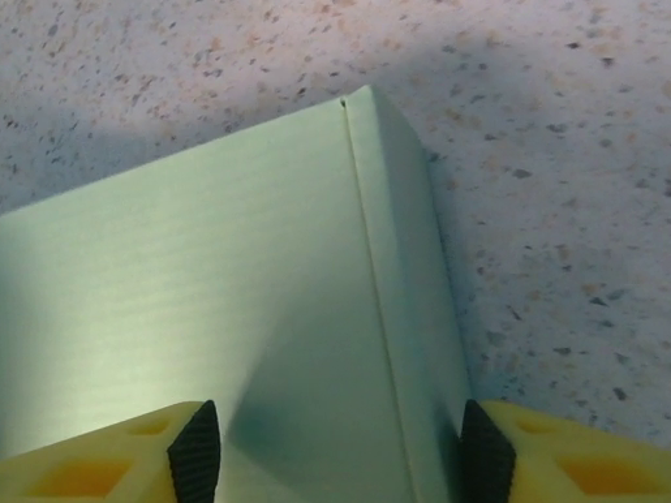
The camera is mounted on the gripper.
At what distance from the camera does the spot at pixel (301, 256) appear?
A) 0.323 meters
B) 0.094 meters
C) 0.214 meters
D) 0.142 meters
Answer: B)
What's the distance between the spot at pixel (301, 256) and the spot at pixel (5, 47)?
A) 0.092 meters
B) 0.181 meters
Answer: B)
camera to the spot at pixel (301, 34) distance pls
A) 0.570 meters
B) 0.146 meters
C) 0.288 meters
D) 1.126 meters
Answer: B)
What is the Euclidean distance between the spot at pixel (573, 249) and the spot at pixel (301, 34)?
A) 0.094 meters
B) 0.055 meters
Answer: A)
which one closer to camera, the spot at pixel (486, 481) or the spot at pixel (594, 297)?
A) the spot at pixel (486, 481)
B) the spot at pixel (594, 297)
Answer: A)
